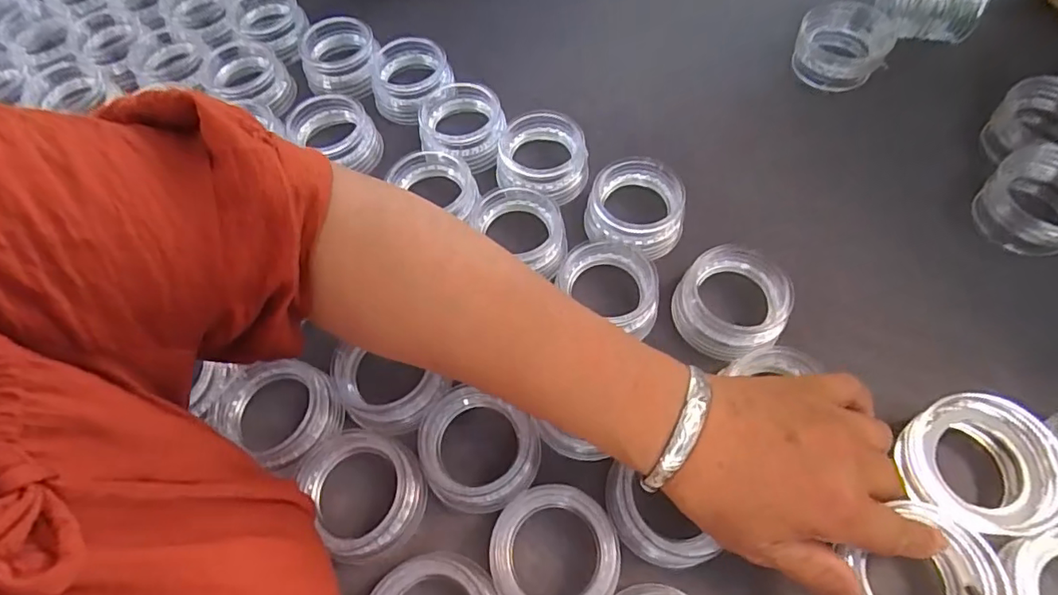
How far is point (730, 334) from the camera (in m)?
0.318
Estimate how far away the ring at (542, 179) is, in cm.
39.0
